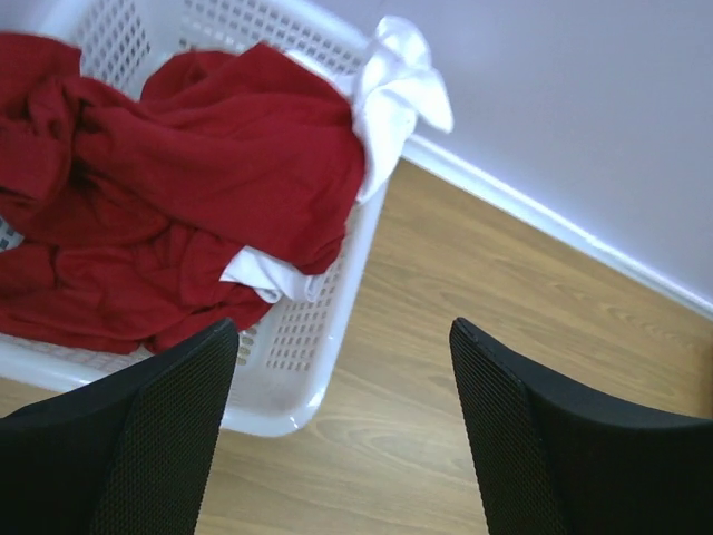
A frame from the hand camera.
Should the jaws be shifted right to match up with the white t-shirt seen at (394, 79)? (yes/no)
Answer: Yes
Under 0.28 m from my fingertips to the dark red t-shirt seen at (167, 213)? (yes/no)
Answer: Yes
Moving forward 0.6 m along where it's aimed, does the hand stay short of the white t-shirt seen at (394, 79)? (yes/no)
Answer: No
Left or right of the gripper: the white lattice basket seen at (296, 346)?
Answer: Should be left.
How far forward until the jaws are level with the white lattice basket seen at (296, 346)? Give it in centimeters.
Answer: 9.6 cm.
